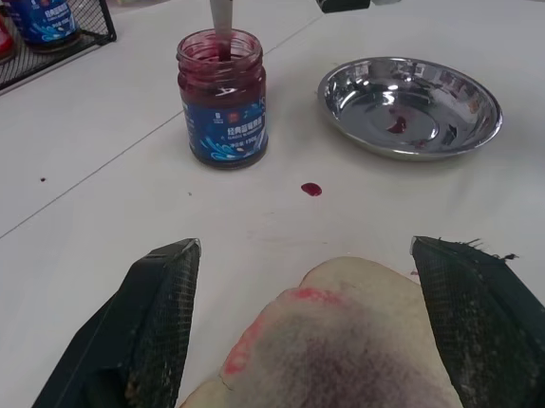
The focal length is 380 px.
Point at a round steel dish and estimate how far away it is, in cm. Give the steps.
Location: (438, 90)
Edges: (320, 109), (500, 109)
Size in pixels = 500 - 320 = 180 px
Real size ≈ 13.9 cm
Depth = focal length × real size / size in pixels = 380 × 13.9 / 180 = 29.3 cm
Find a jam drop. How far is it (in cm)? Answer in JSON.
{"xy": [311, 189], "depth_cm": 26.4}
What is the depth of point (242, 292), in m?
0.208
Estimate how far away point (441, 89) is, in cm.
32.3
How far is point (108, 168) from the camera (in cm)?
28.3
